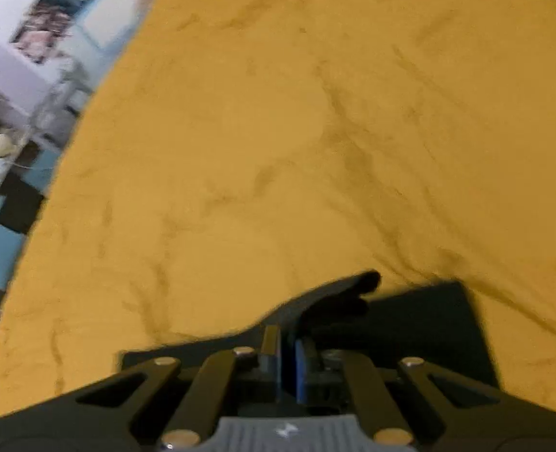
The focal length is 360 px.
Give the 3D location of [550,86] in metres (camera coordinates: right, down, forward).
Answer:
(0.308, -0.167, 0.303)

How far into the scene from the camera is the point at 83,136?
110.2cm

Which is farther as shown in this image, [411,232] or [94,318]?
[94,318]

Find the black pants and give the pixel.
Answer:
(418, 326)

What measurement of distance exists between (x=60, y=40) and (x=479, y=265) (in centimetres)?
221.4

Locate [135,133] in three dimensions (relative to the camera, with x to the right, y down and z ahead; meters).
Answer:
(-0.390, -0.255, 0.913)

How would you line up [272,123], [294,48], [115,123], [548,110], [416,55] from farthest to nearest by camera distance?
1. [115,123]
2. [294,48]
3. [272,123]
4. [416,55]
5. [548,110]

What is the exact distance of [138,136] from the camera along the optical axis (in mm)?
889

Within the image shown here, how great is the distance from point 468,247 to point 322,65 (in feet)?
1.315

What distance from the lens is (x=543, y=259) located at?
0.776 ft

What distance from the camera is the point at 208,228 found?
0.505m

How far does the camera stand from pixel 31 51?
5.264ft

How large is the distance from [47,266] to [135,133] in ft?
1.427

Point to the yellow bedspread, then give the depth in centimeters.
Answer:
(316, 142), 45.7 centimeters

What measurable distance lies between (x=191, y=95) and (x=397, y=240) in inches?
26.35

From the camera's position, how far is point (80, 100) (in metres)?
1.719

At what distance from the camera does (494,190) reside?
0.294 metres

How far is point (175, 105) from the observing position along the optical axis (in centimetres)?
84.1

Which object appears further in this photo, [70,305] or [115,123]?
[115,123]
